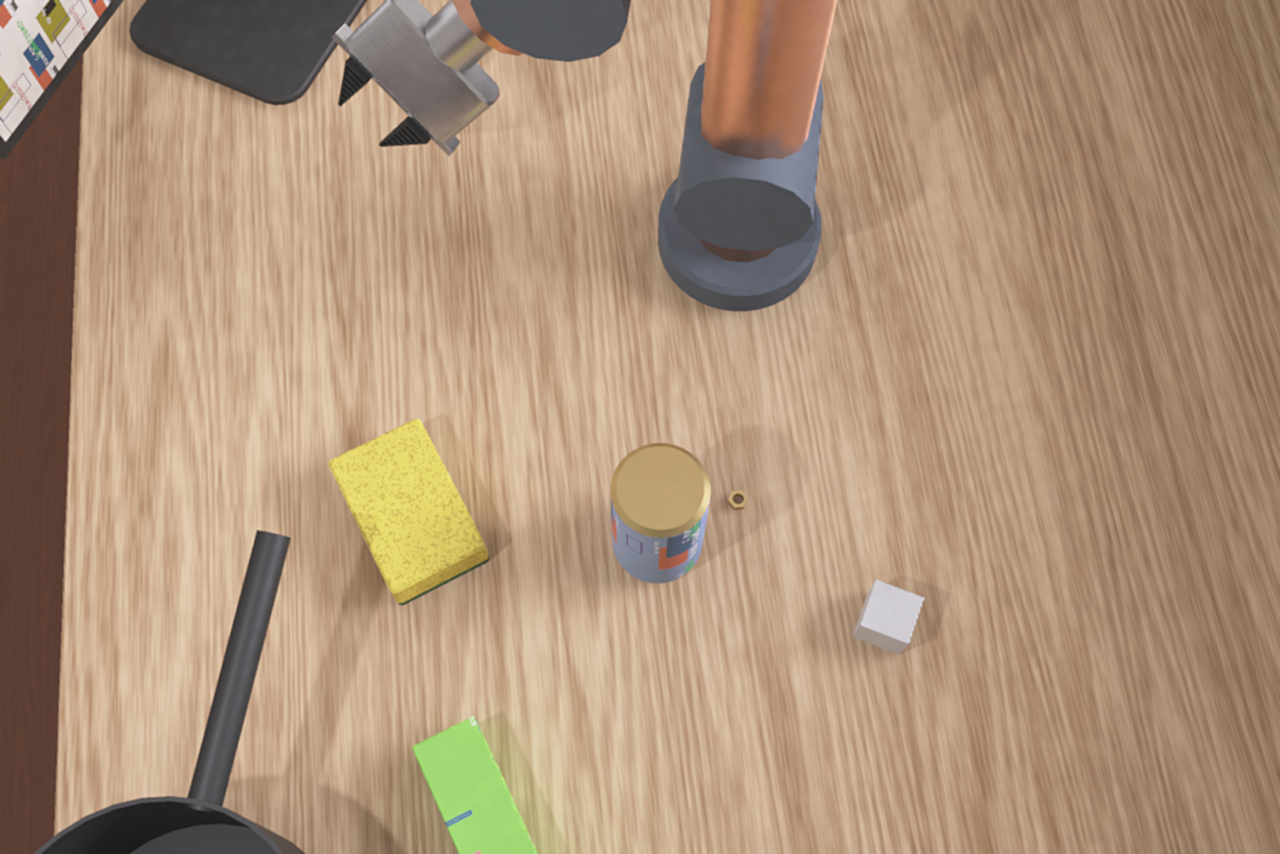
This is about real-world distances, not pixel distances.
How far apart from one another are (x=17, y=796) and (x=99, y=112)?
2.804 ft

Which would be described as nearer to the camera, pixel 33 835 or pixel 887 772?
pixel 887 772

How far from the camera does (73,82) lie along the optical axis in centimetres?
192.9

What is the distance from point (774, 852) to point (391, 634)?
0.309m

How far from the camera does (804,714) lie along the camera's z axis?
3.129ft

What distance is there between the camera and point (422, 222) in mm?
1099

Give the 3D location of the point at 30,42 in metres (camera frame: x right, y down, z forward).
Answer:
(-0.416, -0.263, 0.923)

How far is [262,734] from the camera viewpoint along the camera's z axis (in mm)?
946

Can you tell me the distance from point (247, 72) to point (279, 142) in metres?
0.070

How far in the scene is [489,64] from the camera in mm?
1157

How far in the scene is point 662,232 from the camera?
3.475ft

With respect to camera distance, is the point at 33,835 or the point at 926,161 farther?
the point at 33,835

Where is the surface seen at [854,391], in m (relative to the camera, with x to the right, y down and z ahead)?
(0.166, -0.027, 1.046)

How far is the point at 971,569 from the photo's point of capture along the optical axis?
994mm

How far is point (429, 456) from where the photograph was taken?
984mm

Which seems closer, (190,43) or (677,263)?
(677,263)

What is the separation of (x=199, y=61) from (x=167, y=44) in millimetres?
34
